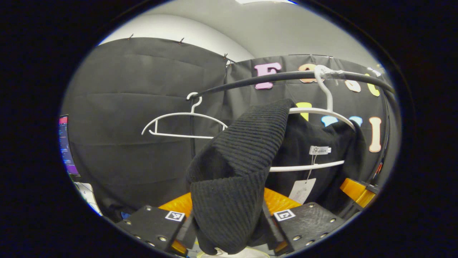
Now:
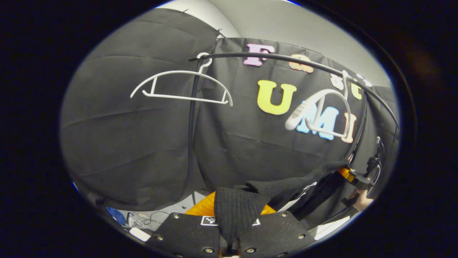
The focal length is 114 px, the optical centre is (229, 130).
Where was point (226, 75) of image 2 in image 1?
[240, 103]
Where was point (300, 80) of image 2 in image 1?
[314, 93]
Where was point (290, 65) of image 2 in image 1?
[300, 79]
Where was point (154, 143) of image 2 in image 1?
[176, 170]
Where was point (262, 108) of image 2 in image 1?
hidden
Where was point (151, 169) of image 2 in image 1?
[173, 191]
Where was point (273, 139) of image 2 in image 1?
hidden
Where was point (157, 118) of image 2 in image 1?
[179, 148]
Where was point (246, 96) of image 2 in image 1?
hidden
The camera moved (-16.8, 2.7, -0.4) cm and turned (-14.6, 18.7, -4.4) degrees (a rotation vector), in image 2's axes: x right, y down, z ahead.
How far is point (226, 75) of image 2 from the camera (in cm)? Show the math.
Match in image 1: (240, 103)
Lens distortion: too large to triangulate
Depth ≈ 100.9 cm
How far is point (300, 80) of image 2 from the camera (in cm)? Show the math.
Match in image 1: (314, 93)
Lens distortion: too large to triangulate
Depth ≈ 83.6 cm
